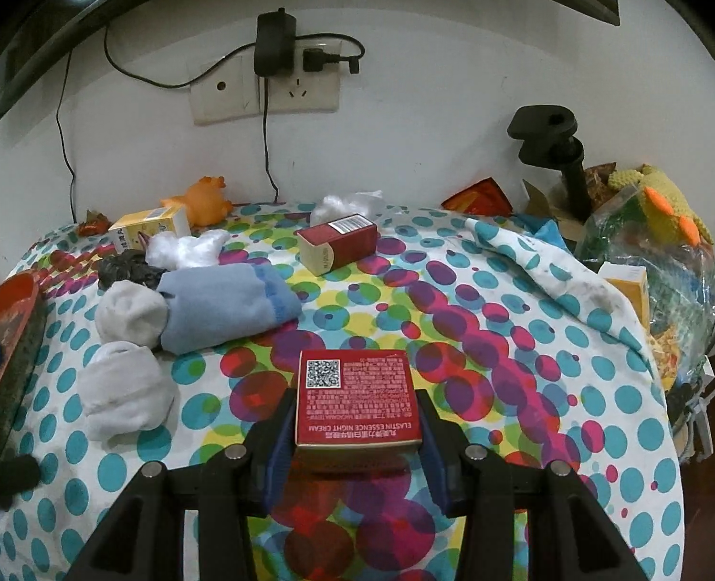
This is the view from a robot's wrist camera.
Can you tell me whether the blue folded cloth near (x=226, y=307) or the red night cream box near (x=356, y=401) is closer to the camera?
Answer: red night cream box
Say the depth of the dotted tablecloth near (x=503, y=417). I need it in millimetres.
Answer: 139
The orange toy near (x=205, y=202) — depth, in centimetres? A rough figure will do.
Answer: 28
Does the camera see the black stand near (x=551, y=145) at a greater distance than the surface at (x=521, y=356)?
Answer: Yes
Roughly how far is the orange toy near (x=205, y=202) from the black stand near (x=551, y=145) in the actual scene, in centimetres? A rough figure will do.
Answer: 38
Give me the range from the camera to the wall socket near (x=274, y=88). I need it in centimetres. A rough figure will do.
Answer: 25
